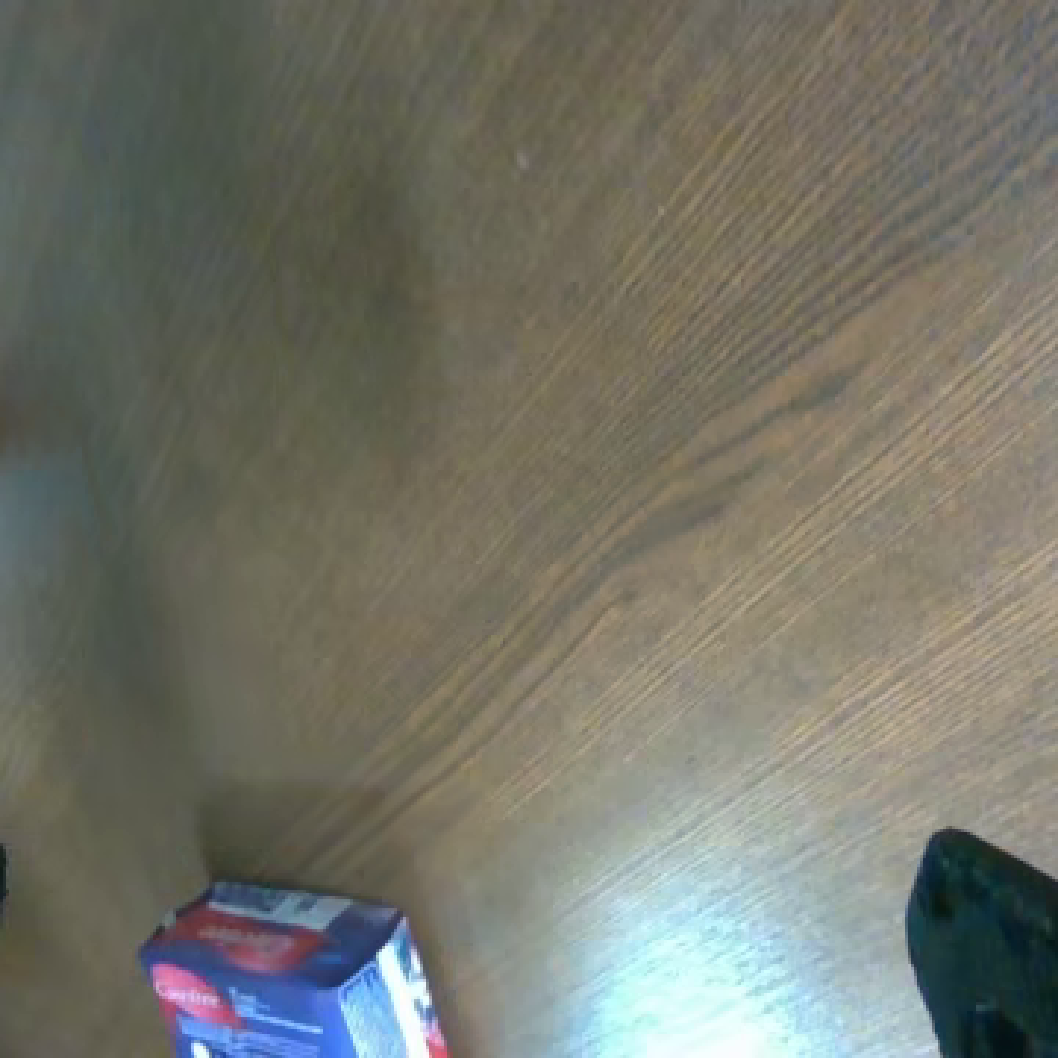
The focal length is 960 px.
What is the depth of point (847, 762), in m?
0.302
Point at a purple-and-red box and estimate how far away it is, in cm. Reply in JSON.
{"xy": [286, 971], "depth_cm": 39.8}
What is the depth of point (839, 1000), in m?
0.332
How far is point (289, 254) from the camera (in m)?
0.342
